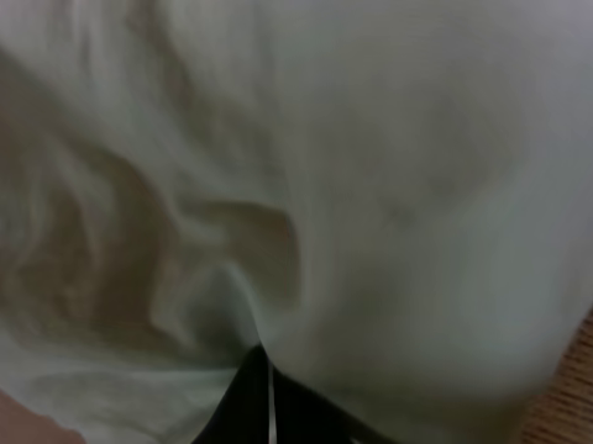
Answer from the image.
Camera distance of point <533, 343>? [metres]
0.081
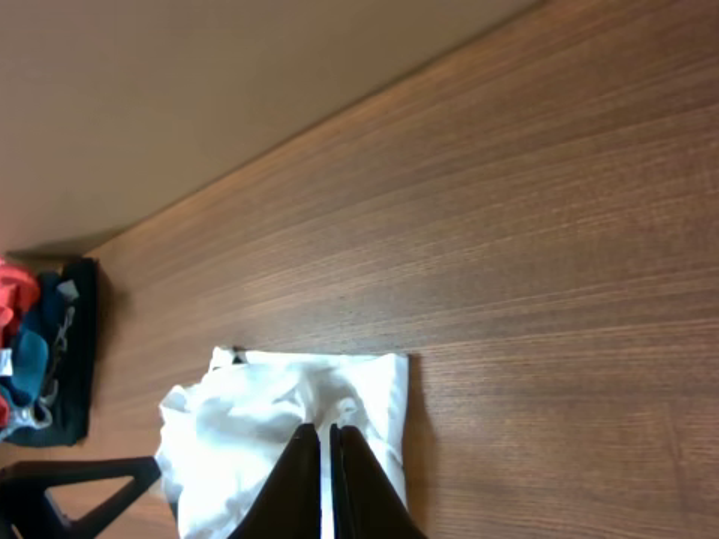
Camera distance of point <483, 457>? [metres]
0.329
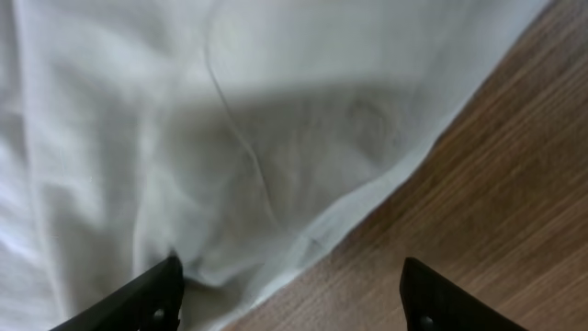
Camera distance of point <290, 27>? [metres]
0.075
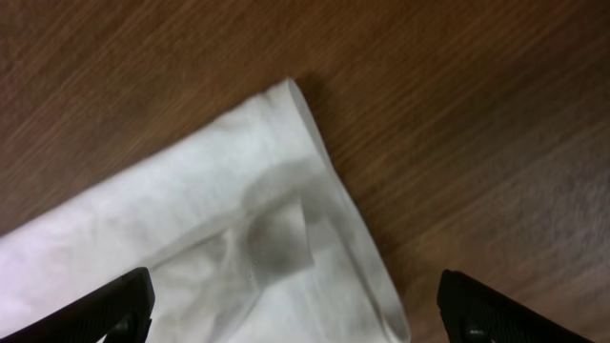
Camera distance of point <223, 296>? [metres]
0.161
